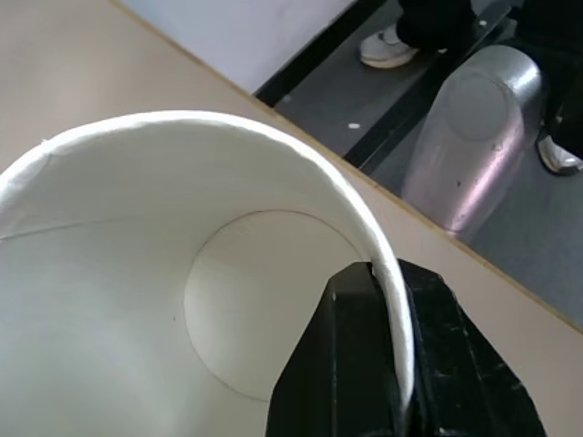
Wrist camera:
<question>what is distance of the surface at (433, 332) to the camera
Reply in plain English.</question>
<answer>I'd say 6.6 cm.</answer>
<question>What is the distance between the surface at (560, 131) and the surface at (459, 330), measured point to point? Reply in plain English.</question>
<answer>I'd say 36.0 cm.</answer>
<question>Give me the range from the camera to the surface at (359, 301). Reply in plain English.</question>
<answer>It's 7.2 cm away.</answer>
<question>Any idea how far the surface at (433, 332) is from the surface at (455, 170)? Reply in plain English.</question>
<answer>That's roughly 42.1 cm.</answer>
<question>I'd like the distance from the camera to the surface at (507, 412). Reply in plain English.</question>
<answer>I'd say 5.9 cm.</answer>
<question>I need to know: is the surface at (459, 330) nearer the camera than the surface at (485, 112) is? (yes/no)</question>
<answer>yes</answer>
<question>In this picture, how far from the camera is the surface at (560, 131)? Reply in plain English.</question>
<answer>Maybe 37.6 cm.</answer>
